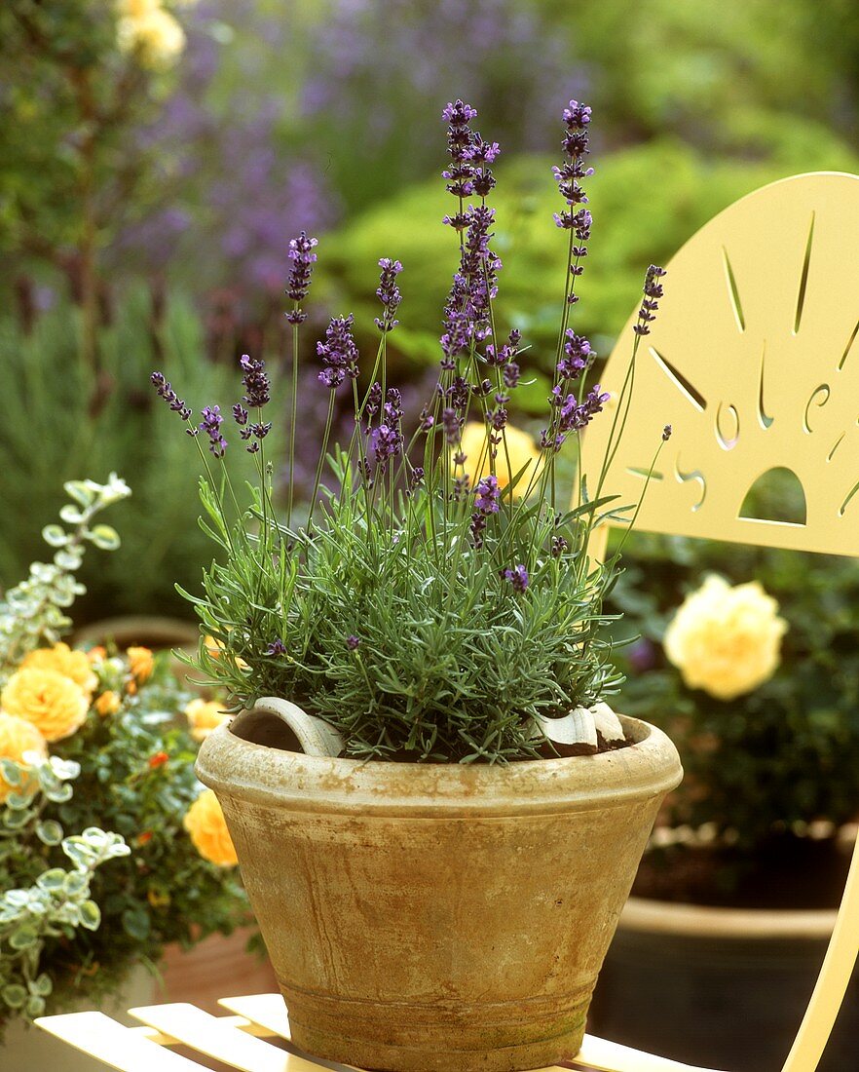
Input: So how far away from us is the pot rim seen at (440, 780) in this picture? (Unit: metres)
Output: Its depth is about 1.132 metres.
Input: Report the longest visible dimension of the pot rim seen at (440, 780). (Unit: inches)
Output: Maybe 10.5 inches.
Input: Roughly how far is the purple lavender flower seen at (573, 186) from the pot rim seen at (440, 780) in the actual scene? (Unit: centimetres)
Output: Just about 34.9 centimetres.
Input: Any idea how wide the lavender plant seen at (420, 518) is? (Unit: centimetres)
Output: That'd be about 28.6 centimetres.
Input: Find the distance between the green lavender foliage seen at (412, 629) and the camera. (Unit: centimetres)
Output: That's 116.7 centimetres.
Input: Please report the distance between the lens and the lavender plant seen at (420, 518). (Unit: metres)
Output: 1.226 metres.
